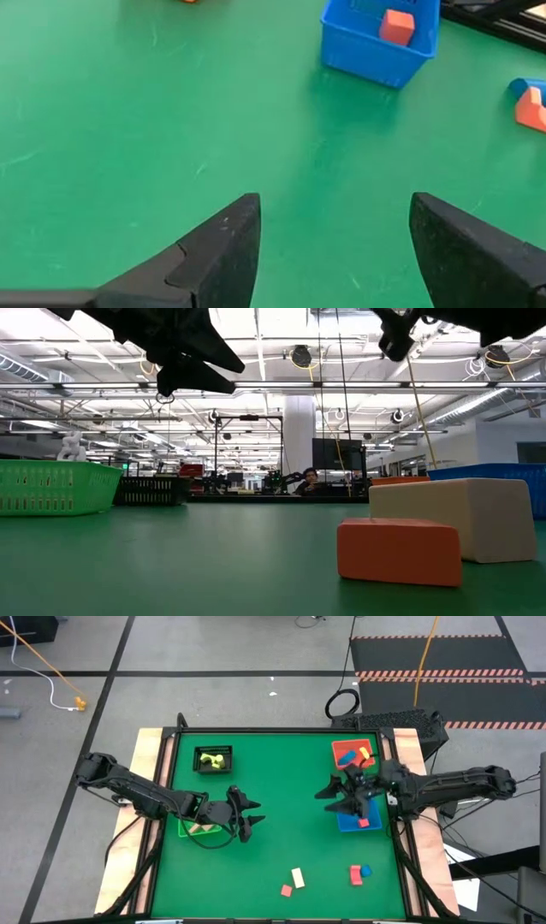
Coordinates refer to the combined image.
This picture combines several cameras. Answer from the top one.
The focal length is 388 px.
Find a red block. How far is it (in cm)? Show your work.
Location: (397, 25)
Endpoints: (383, 23), (413, 31)
Size in the image = √((413 - 383)² + (31 - 23)²) = 31 px
Real size ≈ 3.4 cm
Distance from the camera = focal length · real size / size in the image = 388 · 3.4 / 31 = 42.6 cm
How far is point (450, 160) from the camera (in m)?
0.353
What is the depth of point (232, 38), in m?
0.408
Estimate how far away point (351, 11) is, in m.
0.481
